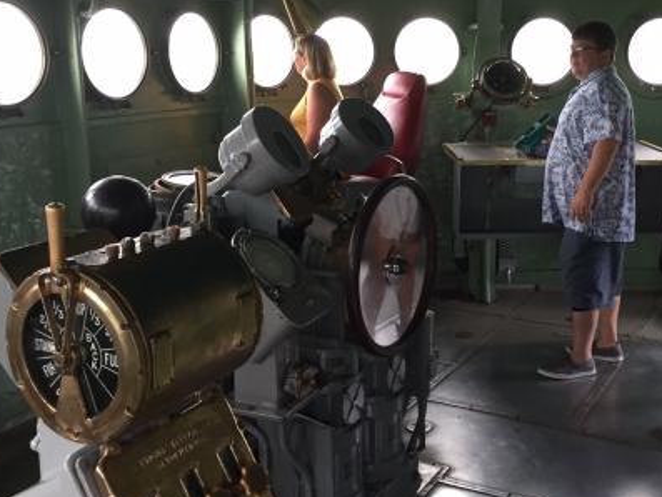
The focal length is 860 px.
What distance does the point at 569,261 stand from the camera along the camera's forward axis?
12.5 ft

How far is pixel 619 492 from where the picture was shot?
3042mm

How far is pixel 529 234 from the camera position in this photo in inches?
192

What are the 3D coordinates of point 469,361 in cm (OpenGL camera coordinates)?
(70, -57, -433)

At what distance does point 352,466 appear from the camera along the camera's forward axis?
9.04ft

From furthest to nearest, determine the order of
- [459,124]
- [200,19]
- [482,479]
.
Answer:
[459,124] > [200,19] > [482,479]

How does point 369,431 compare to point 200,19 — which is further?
point 200,19

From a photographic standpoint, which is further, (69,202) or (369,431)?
(69,202)

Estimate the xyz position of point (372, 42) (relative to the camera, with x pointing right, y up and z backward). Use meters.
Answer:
(0.26, 1.29, -5.31)

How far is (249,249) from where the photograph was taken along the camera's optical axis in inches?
80.7

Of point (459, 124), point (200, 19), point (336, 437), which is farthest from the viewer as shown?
point (459, 124)

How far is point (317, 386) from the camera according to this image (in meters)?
2.45

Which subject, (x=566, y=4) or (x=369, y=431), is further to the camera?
(x=566, y=4)

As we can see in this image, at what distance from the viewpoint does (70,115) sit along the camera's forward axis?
12.6ft

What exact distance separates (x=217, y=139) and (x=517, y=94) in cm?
179

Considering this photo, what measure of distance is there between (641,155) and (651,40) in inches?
38.7

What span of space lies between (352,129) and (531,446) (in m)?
1.75

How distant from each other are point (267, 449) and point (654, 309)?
3.33 meters

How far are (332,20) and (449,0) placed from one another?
2.55 ft

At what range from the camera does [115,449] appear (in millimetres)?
1555

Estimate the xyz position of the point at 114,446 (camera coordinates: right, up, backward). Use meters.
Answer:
(-0.38, -0.34, -1.55)

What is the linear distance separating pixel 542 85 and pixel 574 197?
1903 mm

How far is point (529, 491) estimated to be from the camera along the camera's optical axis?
308cm
